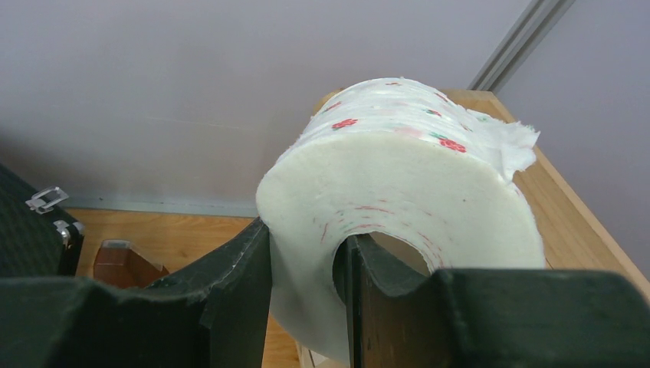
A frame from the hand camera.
the point at x=500, y=323 further than 1 cm from cam
[1] Yes
[2] No
Answer:
1
Please report the distance between the lens and the point at x=60, y=58.
[1] 166 cm
[2] 22 cm
[3] 43 cm
[4] 85 cm
Answer:
3
What's the depth of the point at x=391, y=71 in this frame?
[1] 22 cm
[2] 33 cm
[3] 50 cm
Answer:
3
Is the point at x=287, y=352 more than 140 cm from where the picture was taken?
[1] Yes
[2] No
Answer:
2
Please report the distance between the lens and the point at x=36, y=231.
[1] 10 cm
[2] 88 cm
[3] 43 cm
[4] 21 cm
Answer:
3
As seen in the photo, which lies farther from the camera: the point at x=505, y=45 or the point at x=595, y=31?
[1] the point at x=595, y=31
[2] the point at x=505, y=45
Answer:
2
Between the point at x=500, y=323 and the point at x=287, y=352, what's the distance?
[1] 96 cm
[2] 144 cm
[3] 42 cm
[4] 64 cm
Answer:
4
